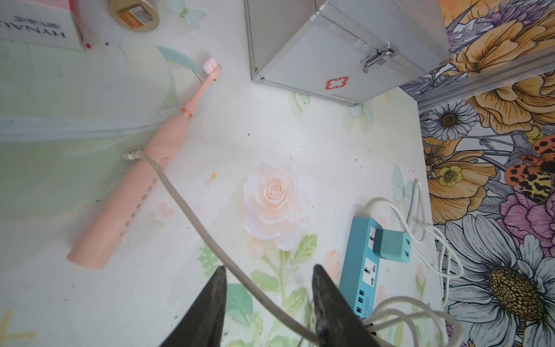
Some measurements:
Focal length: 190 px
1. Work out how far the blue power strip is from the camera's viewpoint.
30.8cm
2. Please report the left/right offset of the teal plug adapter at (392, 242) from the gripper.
right: 19.4cm
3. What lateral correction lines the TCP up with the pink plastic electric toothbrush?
left: 13.5cm
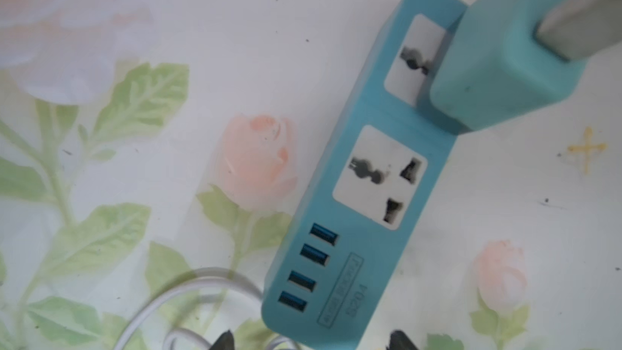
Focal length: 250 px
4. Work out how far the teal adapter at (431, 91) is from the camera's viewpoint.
9.8cm
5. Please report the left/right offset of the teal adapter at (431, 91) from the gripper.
right: 4.5cm
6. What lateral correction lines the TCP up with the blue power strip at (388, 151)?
right: 3.3cm
